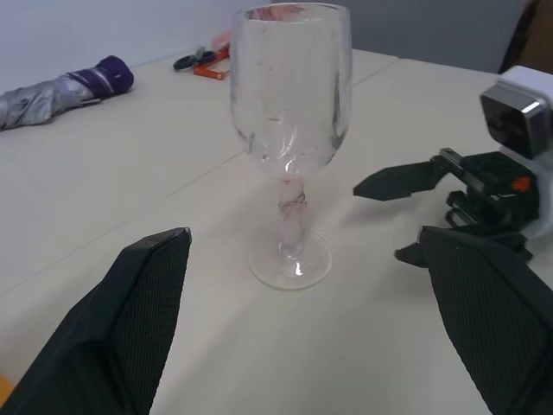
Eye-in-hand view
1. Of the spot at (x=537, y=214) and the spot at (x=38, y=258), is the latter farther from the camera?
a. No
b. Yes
b.
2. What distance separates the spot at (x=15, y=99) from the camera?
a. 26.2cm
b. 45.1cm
b.
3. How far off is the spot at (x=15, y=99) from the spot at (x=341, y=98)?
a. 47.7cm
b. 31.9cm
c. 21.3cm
a.
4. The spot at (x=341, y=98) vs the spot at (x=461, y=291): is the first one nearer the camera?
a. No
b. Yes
a.
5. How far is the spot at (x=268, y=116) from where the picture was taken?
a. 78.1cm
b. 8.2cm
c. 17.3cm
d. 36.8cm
c.
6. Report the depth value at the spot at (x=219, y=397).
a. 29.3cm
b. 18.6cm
b.
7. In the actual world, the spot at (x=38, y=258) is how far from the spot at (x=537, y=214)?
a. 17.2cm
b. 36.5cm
b.
